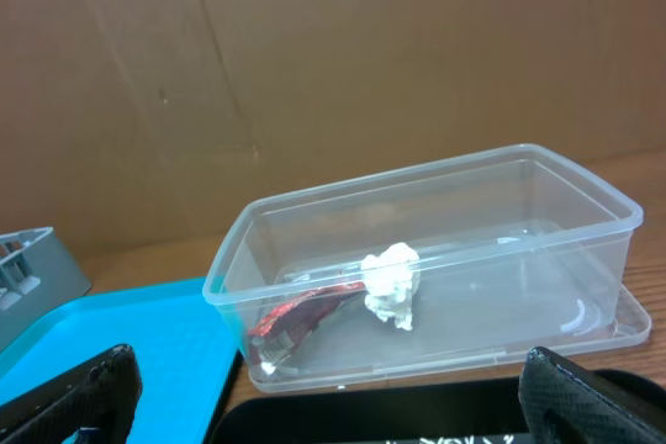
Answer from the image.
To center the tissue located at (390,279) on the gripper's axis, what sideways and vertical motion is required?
right by 1.6 inches; down by 3.2 inches

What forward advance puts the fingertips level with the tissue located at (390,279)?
6.4 inches

